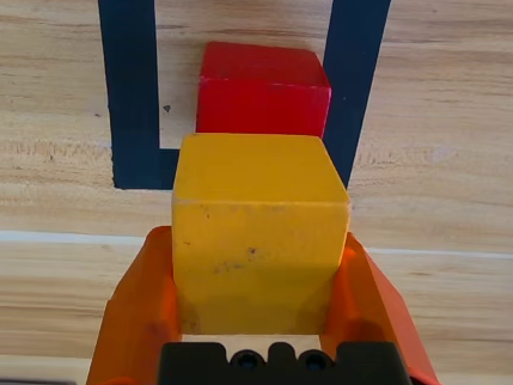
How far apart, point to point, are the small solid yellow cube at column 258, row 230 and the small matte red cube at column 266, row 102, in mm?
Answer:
49 millimeters
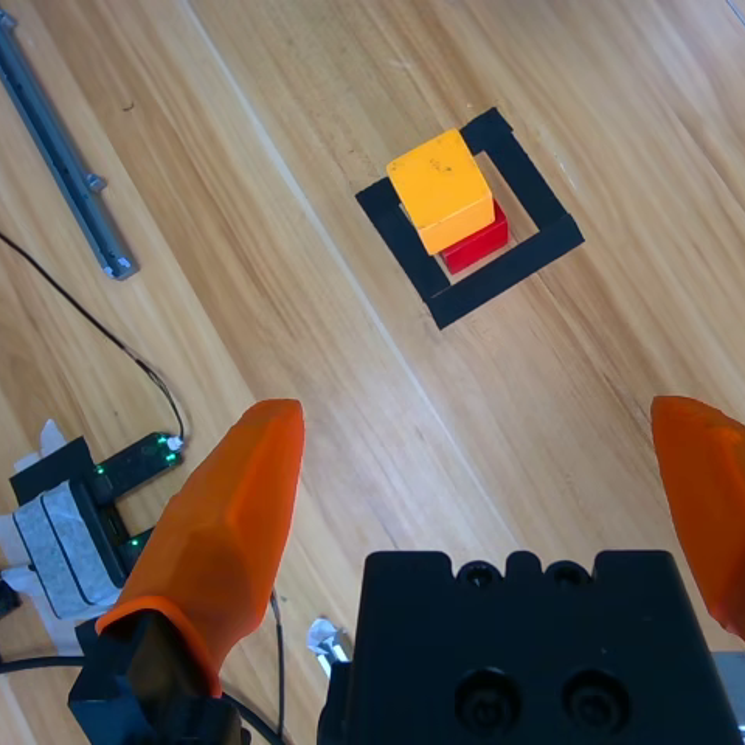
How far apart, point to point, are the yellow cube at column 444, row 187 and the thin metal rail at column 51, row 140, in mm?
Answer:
276 millimeters
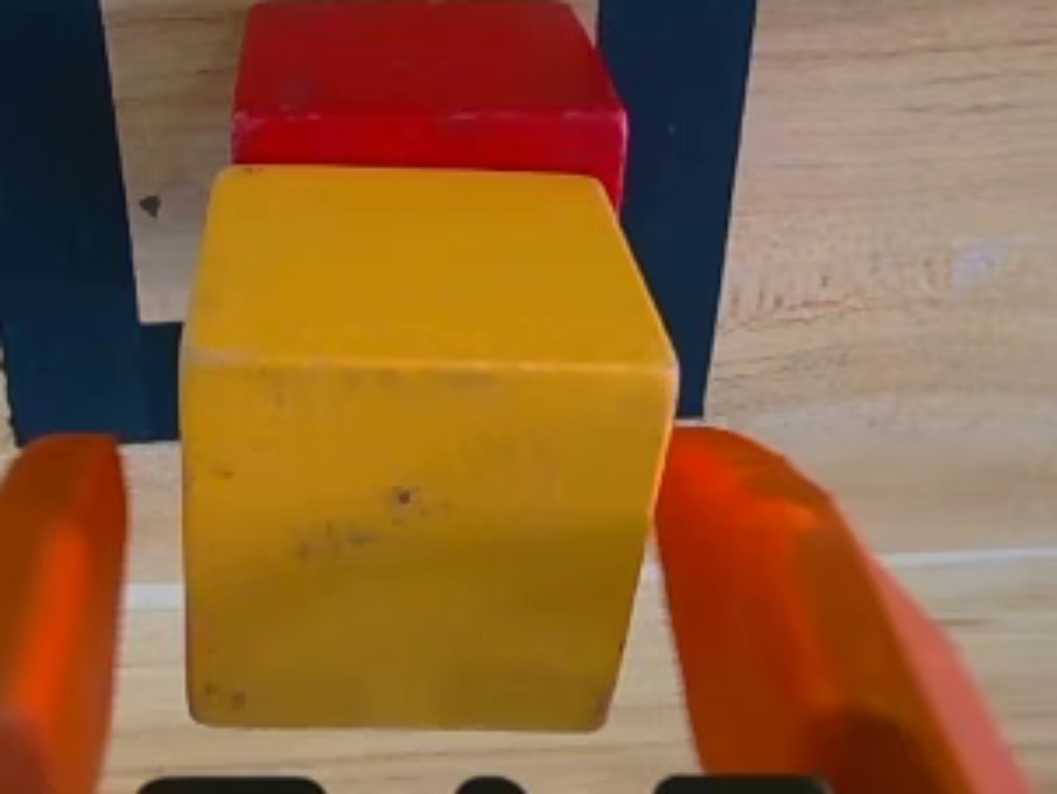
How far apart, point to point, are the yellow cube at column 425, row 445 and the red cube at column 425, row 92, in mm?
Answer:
46 millimeters
